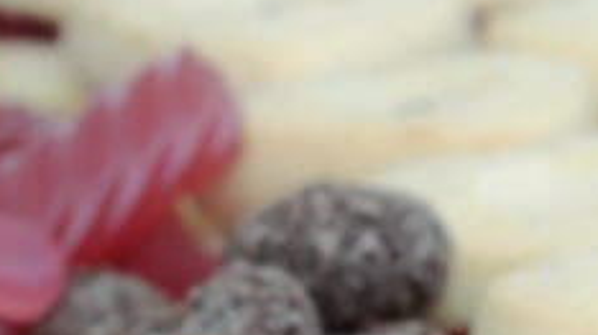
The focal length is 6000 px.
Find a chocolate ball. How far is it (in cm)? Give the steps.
Location: (351, 251)
Endpoints: (241, 223), (445, 274)
Size in the image = √((445 - 241)² + (274 - 223)²) = 210 px
Real size ≈ 2.3 cm
Depth = focal length × real size / size in the image = 6000 × 2.3 / 210 = 65.7 cm
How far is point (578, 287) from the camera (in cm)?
62.5
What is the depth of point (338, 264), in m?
0.646
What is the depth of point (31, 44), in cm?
76.1
